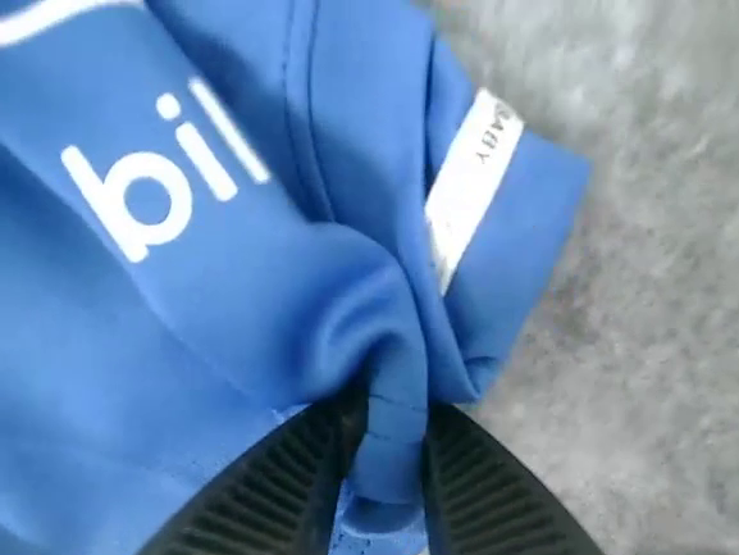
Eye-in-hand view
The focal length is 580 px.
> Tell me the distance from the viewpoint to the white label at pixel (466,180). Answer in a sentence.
Seen from the camera, the white label at pixel (466,180) lies at a depth of 4.6 in.
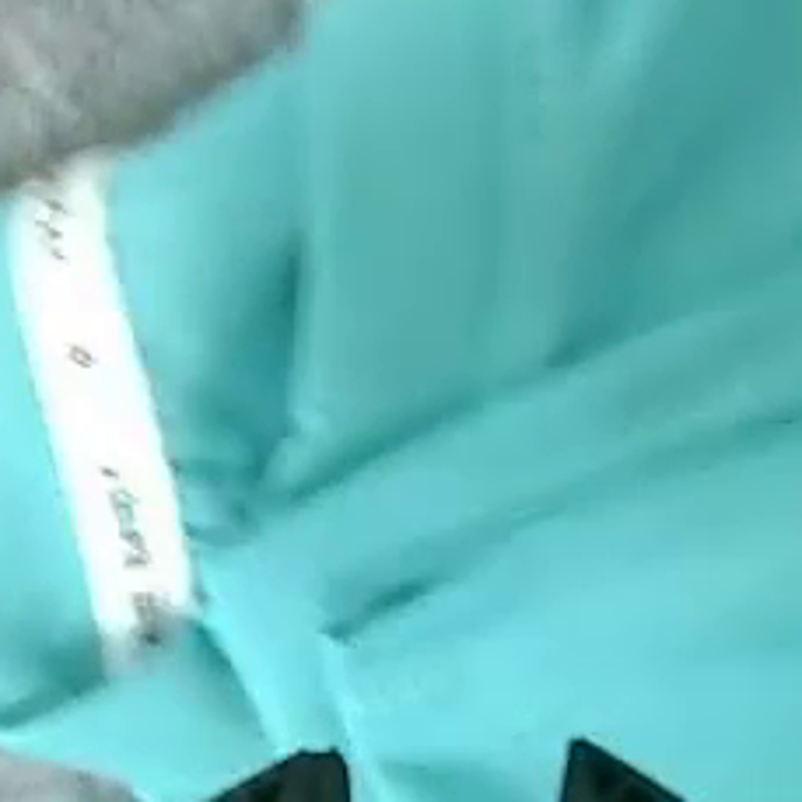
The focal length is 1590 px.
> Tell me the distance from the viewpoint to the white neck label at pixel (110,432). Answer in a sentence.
Seen from the camera, the white neck label at pixel (110,432) lies at a depth of 6.6 in.
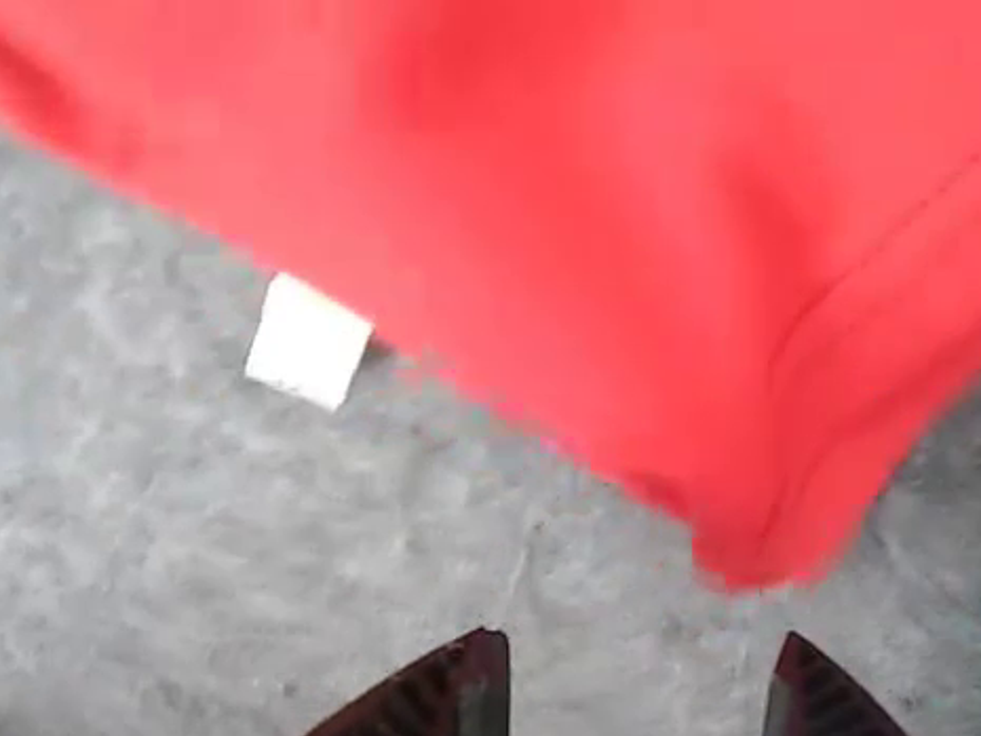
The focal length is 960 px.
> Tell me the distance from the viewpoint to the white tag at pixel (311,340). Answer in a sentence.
Seen from the camera, the white tag at pixel (311,340) lies at a depth of 5.8 in.
